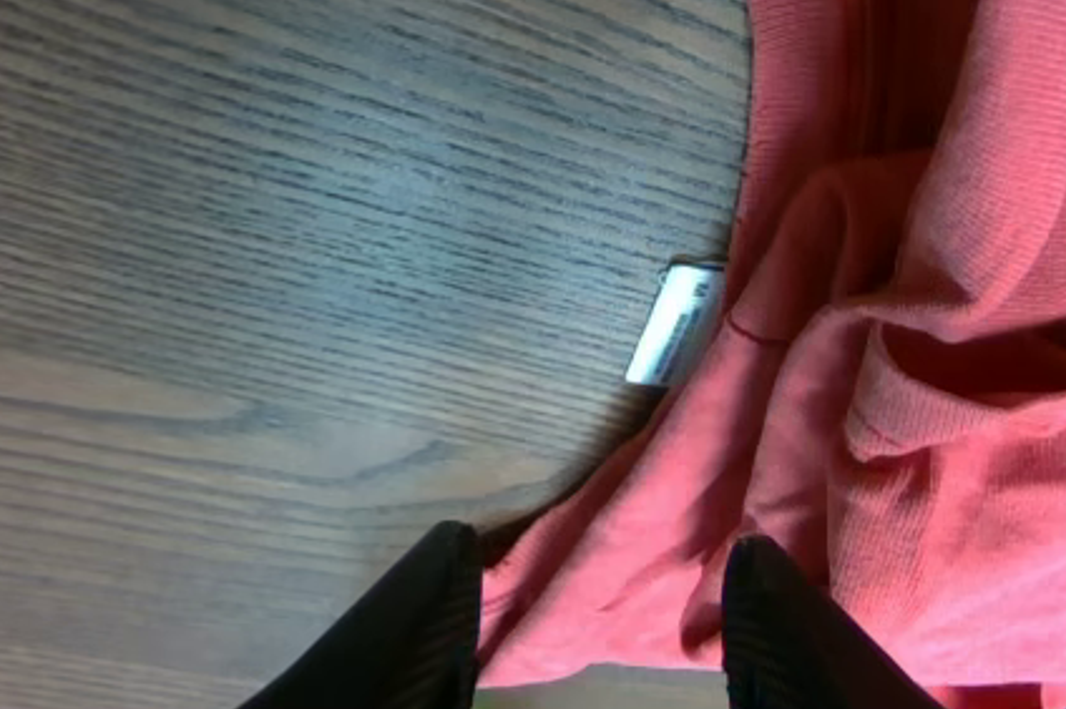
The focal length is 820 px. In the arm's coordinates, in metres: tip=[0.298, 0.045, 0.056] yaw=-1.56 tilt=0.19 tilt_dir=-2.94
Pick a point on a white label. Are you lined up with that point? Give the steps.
White label: at (682, 323)
Where the gripper would land: (591, 243)
Error right in the picture ≈ 0.018 m
Error up in the picture ≈ -0.020 m
Picture right, in the arm's axes = (cos(yaw), sin(yaw)) = (cos(-1.56), sin(-1.56)) = (0.011, -1.000)
Picture up, in the arm's axes = (-sin(yaw), cos(yaw)) = (1.000, 0.011)
Move = error right × picture right + error up × picture up = 0.018 × (0.011, -1.000) + (-0.020) × (1.000, 0.011) = (-0.020, -0.018) m
Target = tip + move = (0.298, 0.045) + (-0.020, -0.018) = (0.278, 0.027) m
Distance to move = √((-0.020)² + (-0.018)²) = 0.027 m
Lined up (within 0.02 m)? 0.027 ≥ 0.02, so no
